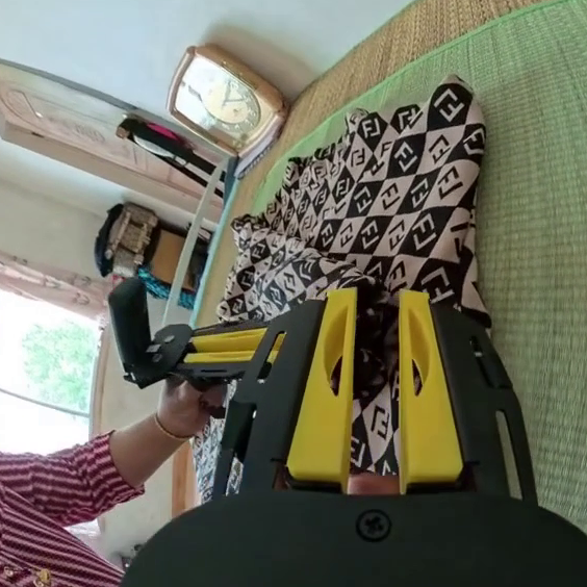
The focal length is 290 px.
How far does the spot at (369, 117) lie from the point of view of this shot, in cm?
approximately 33.9 cm
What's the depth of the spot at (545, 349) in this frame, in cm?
approximately 13.1 cm
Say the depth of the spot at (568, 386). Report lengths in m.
approximately 0.111 m
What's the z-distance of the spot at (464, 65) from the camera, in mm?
approximately 254 mm
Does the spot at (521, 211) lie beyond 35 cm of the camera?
no
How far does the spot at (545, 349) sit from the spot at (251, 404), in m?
approximately 0.174 m
